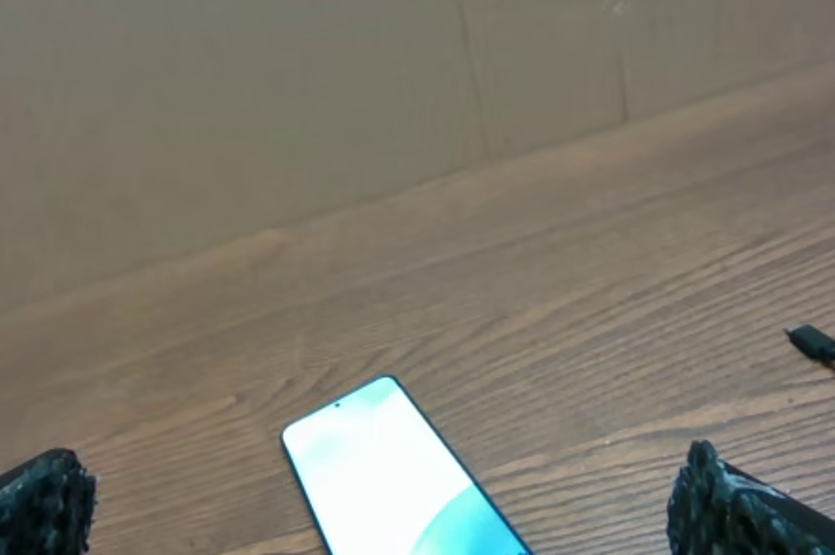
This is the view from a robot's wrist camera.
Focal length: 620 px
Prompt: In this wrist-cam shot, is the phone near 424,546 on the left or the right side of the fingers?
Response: right

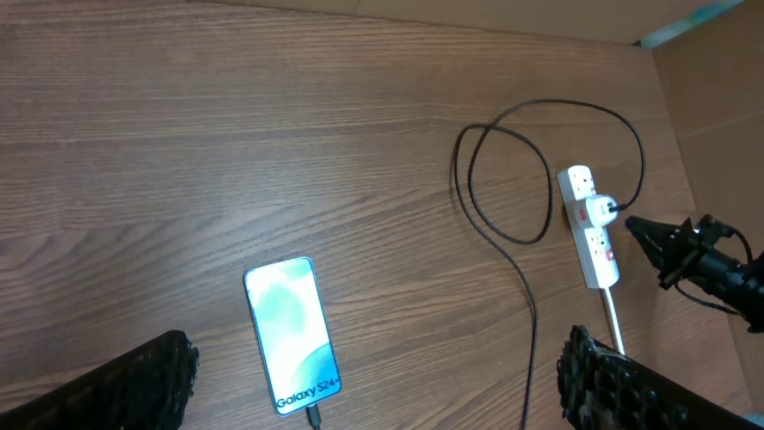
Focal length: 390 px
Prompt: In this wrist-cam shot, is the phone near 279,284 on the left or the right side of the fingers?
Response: left

